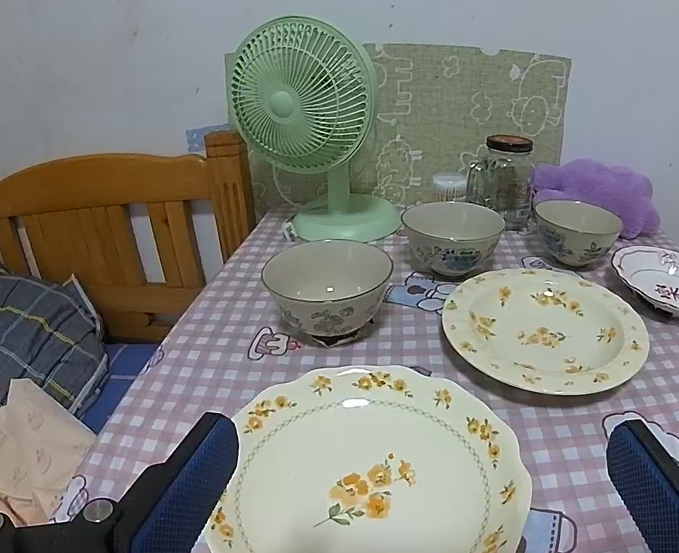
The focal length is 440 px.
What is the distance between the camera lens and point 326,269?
47.5cm

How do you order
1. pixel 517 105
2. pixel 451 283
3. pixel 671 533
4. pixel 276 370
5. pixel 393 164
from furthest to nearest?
pixel 393 164
pixel 517 105
pixel 451 283
pixel 276 370
pixel 671 533

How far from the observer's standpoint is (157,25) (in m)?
0.695

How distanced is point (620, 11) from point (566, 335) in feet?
1.888

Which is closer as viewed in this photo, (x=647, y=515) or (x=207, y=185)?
(x=647, y=515)

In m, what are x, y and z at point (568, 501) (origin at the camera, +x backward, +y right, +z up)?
(-0.251, 0.154, -0.159)

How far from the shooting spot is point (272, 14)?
66.1cm

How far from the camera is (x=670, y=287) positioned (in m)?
0.467

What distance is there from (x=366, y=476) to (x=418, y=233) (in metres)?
0.288

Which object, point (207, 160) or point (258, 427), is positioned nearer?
point (258, 427)

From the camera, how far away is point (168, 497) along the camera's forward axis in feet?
0.256

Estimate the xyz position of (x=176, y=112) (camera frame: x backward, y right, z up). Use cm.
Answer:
(-77.4, -32.3, 31.1)

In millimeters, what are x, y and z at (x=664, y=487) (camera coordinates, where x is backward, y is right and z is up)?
(-65, 65, -44)

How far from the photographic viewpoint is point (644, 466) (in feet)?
0.246

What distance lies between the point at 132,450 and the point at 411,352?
0.275 m

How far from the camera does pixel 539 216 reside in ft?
1.713

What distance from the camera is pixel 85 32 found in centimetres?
71.6

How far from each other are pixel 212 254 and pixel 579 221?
2.282 feet

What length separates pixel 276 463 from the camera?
299 millimetres

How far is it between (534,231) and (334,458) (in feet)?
1.663

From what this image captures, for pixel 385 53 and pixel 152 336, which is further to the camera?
pixel 152 336

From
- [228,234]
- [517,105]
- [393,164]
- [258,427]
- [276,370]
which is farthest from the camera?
[228,234]

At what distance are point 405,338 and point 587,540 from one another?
0.261 m
